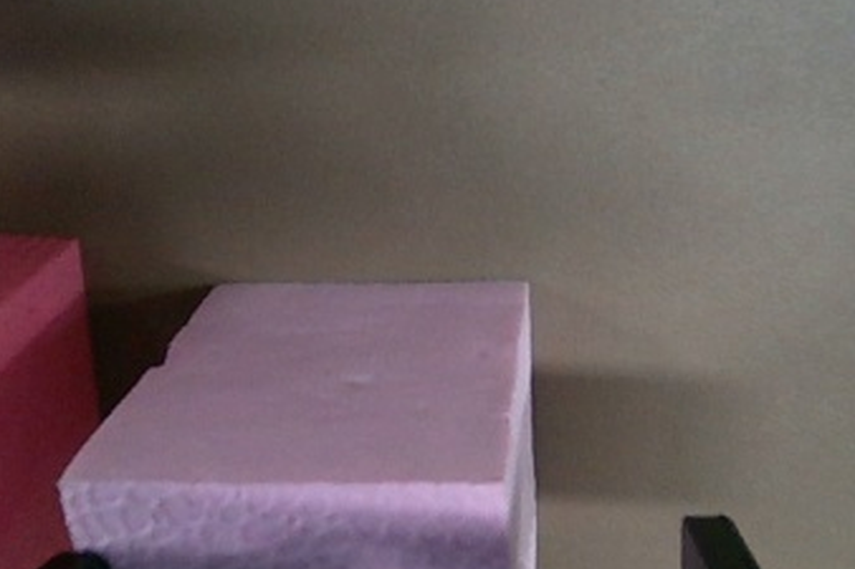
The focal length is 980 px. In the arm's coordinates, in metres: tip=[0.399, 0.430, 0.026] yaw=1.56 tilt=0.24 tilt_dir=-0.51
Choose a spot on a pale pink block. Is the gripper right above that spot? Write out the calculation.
Pale pink block: pixel (307, 494)
Going straight down, the gripper lands at: (396, 532)
Gap right in the image ≈ -0.005 m
Gap up in the image ≈ 0.030 m
Image right, in the arm's axes = (cos(yaw), sin(yaw)) = (cos(1.56), sin(1.56)) = (0.011, 1.000)
Image up, in the arm's axes = (-sin(yaw), cos(yaw)) = (-1.000, 0.011)
Move = gap right × image right + gap up × image up = -0.005 × (0.011, 1.000) + 0.030 × (-1.000, 0.011) = (-0.030, -0.005) m
Goal = tip + move = (0.399, 0.430) + (-0.030, -0.005) = (0.369, 0.425) m
Distance to move = √((-0.030)² + (-0.005)²) = 0.030 m
Lined up (within 0.02 m)? 0.030 ≥ 0.02, so no
